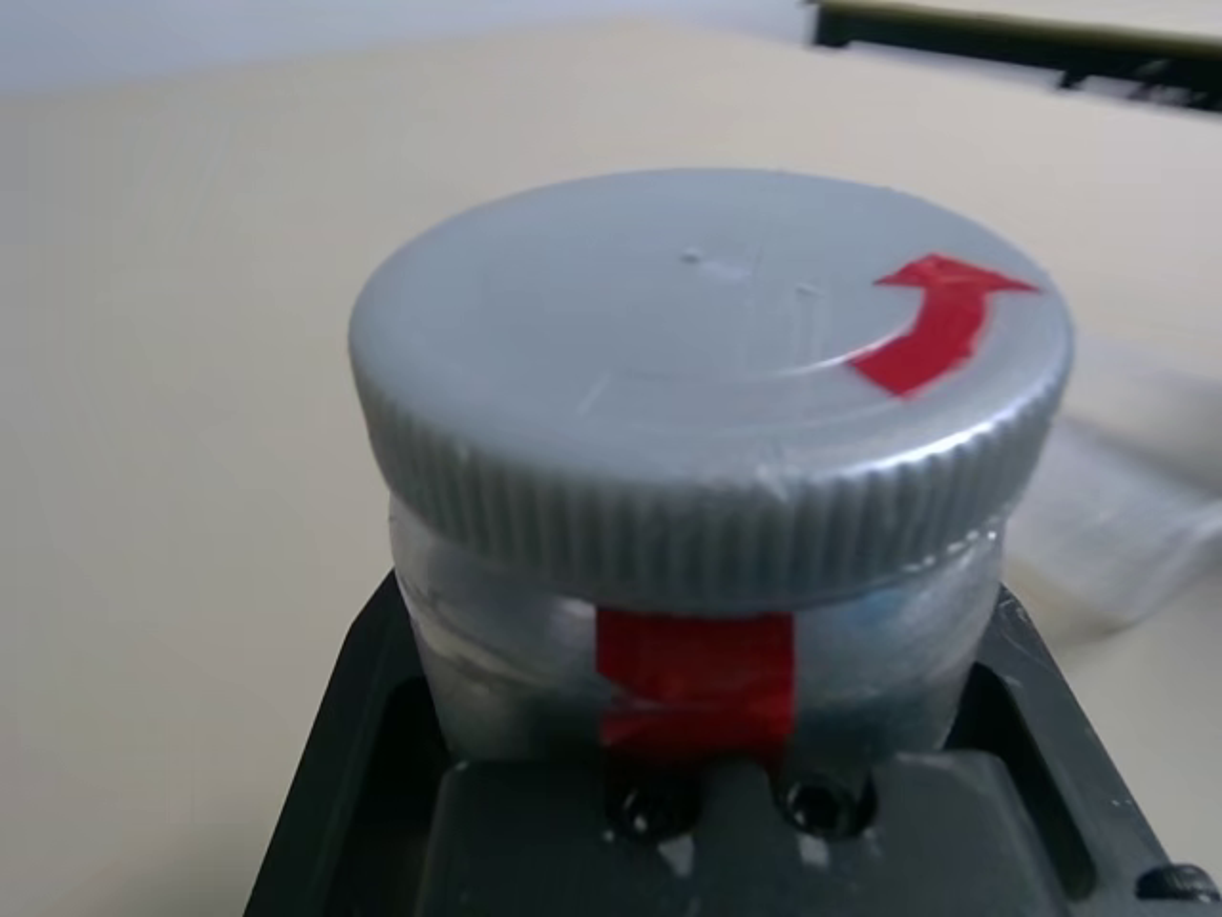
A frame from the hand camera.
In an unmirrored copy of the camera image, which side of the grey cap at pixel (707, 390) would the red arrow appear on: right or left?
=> right
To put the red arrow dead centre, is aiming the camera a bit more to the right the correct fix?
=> yes
